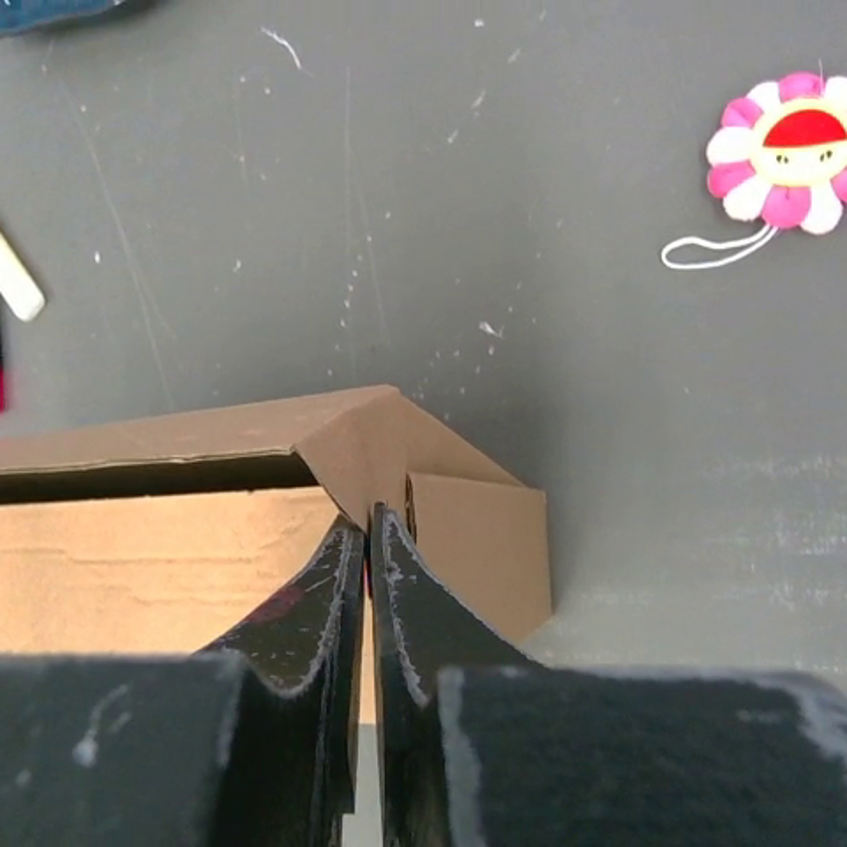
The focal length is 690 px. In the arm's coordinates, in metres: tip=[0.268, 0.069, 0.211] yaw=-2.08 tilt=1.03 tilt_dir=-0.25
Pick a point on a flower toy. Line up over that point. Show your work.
Flower toy: at (802, 149)
Going straight down, the gripper lands at: (455, 517)
Offset right in the image ≈ 0.116 m
Offset up in the image ≈ 0.149 m
Image right, in the arm's axes = (cos(yaw), sin(yaw)) = (cos(-2.08), sin(-2.08)) = (-0.487, -0.873)
Image up, in the arm's axes = (-sin(yaw), cos(yaw)) = (0.873, -0.487)
Move = offset right × image right + offset up × image up = 0.116 × (-0.487, -0.873) + 0.149 × (0.873, -0.487) = (0.074, -0.174) m
Target = tip + move = (0.268, 0.069) + (0.074, -0.174) = (0.342, -0.105) m
Length of the move = √(0.074² + (-0.174)²) = 0.189 m
Already lined up (within 0.02 m)? 0.189 ≥ 0.02, so no
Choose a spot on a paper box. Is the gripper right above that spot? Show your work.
Paper box: at (134, 537)
Going straight down, the gripper lands at: (455, 517)
Offset right in the image ≈ -0.080 m
Offset up in the image ≈ -0.006 m
Image right, in the arm's axes = (cos(yaw), sin(yaw)) = (cos(-2.08), sin(-2.08)) = (-0.487, -0.873)
Image up, in the arm's axes = (-sin(yaw), cos(yaw)) = (0.873, -0.487)
Move = offset right × image right + offset up × image up = -0.080 × (-0.487, -0.873) + (-0.006) × (0.873, -0.487) = (0.034, 0.073) m
Target = tip + move = (0.268, 0.069) + (0.034, 0.073) = (0.302, 0.142) m
Length of the move = √(0.034² + 0.073²) = 0.081 m
Lined up (within 0.02 m)? 0.081 ≥ 0.02, so no
